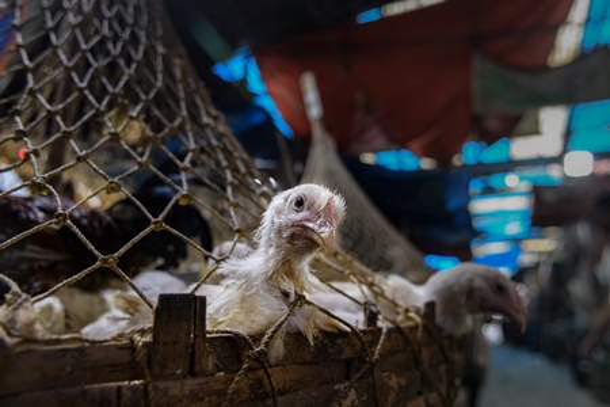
### Estimate the camera's range to the spot at pixel (172, 304).
15.5 in.

### Estimate the camera's range to the spot at pixel (357, 234).
44.2 in.

### Estimate the camera's range to the hanging net at (362, 216).
45.1 in.

### Estimate the camera's range to the spot at pixel (542, 46).
54.4 in.

### Estimate the camera's range to the spot at pixel (479, 273).
27.3 in.

### Find the real distance, not the image one, between the hanging net at (362, 216) and the spot at pixel (357, 234).
1.6 in.

### What's the straight distance from the spot at pixel (542, 46) over to the spot at pixel (172, 304)?
48.4 in.

